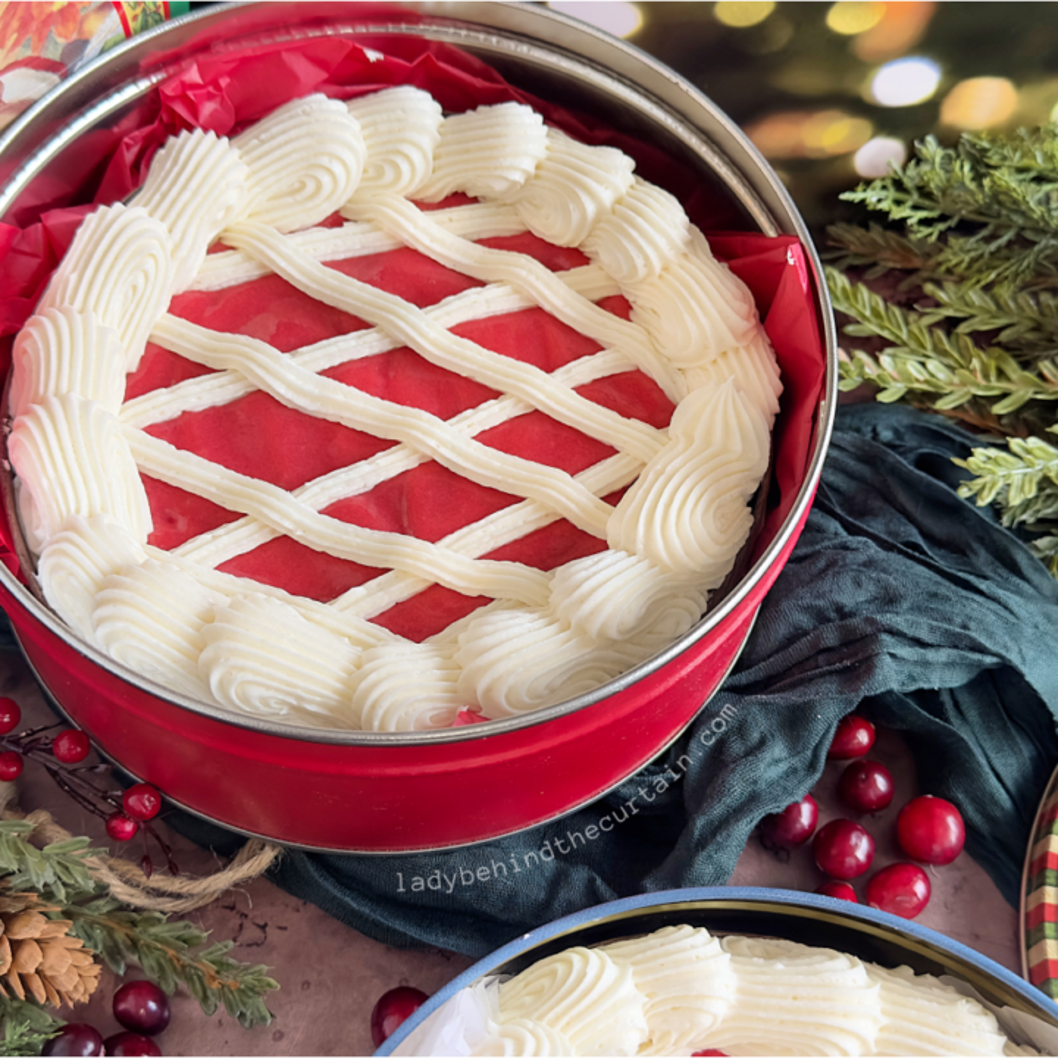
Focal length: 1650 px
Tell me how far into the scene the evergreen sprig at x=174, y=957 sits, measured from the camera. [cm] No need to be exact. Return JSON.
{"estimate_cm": 36}
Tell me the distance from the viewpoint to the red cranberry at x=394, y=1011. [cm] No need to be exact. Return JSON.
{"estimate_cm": 37}
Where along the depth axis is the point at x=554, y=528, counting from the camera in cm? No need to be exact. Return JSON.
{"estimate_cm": 38}
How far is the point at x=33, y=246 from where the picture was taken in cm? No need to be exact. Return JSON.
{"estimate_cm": 40}
